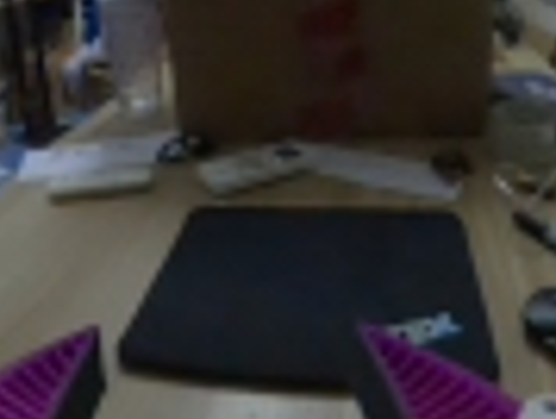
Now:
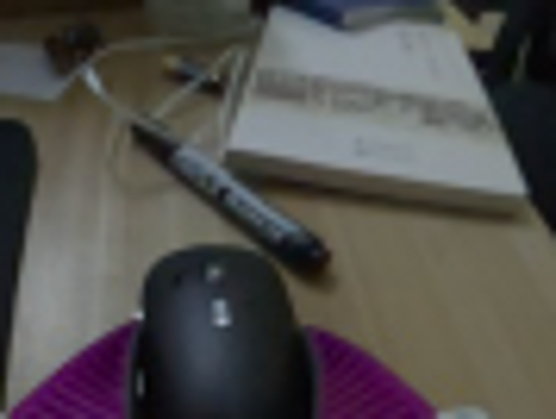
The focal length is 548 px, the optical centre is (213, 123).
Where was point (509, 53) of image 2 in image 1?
out of view
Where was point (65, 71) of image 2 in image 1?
[452, 181]
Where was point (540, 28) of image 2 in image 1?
out of view
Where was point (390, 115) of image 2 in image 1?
out of view
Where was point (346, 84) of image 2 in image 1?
out of view
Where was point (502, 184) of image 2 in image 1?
out of view
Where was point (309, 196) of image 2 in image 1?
out of view
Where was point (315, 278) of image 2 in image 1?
out of view
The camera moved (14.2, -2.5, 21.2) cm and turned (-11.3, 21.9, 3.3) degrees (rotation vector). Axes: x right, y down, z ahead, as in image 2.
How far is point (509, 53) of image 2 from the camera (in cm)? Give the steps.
Match in image 1: out of view, so can't triangulate
Depth ≈ 104.2 cm
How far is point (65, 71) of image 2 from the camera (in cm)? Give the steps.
Match in image 1: (452, 181)
Lens distortion: too large to triangulate
Depth ≈ 38.7 cm
